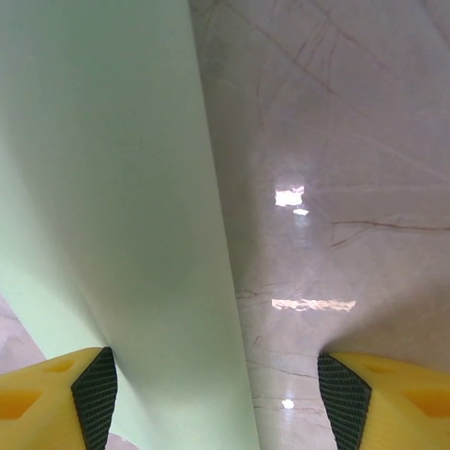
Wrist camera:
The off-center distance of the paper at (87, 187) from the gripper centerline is 2.9 cm left.
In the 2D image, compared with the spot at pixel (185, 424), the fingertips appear higher.
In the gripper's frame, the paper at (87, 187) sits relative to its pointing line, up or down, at 4.5 cm up.
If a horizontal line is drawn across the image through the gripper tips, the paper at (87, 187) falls above it.
